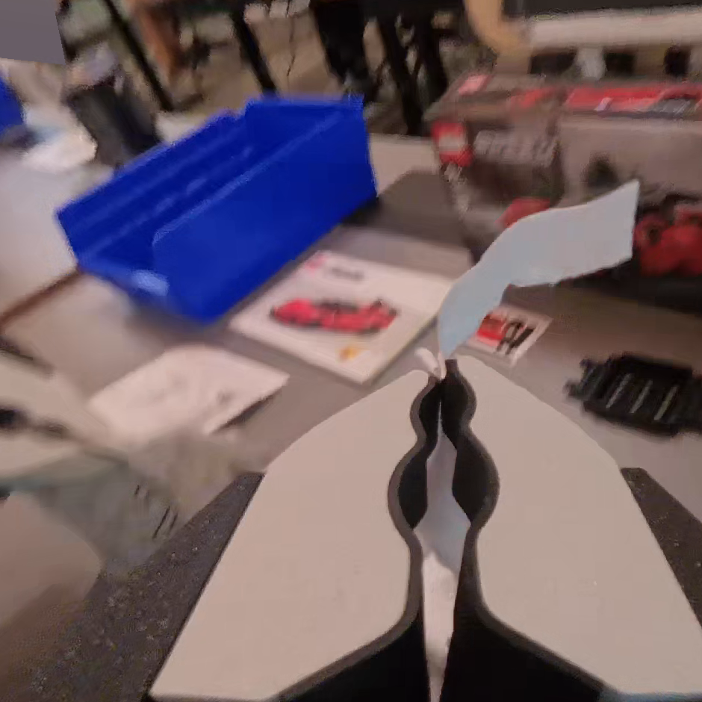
Distance from camera: which is greater, the surface at (258, 72) or the surface at (693, 591)? Use a full sentence.
Answer:
Looking at the surface at (258, 72) and the surface at (693, 591), the one further back is the surface at (258, 72).
Distance from camera: which is greater, the surface at (682, 246) or the surface at (181, 573)? Use a full sentence.
Answer:
Looking at the surface at (682, 246) and the surface at (181, 573), the one further back is the surface at (682, 246).
Distance from camera: which is greater, the surface at (288, 679) or the surface at (672, 21)? Use a full sentence.
Answer:
Looking at the surface at (288, 679) and the surface at (672, 21), the one further back is the surface at (672, 21).
Need depth of the surface at (662, 382) from the camera. Use inches. Use a full sentence.
Answer:
The surface at (662, 382) appears at a camera distance of 14.5 inches.
How far is the surface at (662, 382) to the surface at (181, 573)? Use inches. Reply in plain English.
Answer:
Straight-line distance, the surface at (662, 382) to the surface at (181, 573): 14.4 inches.
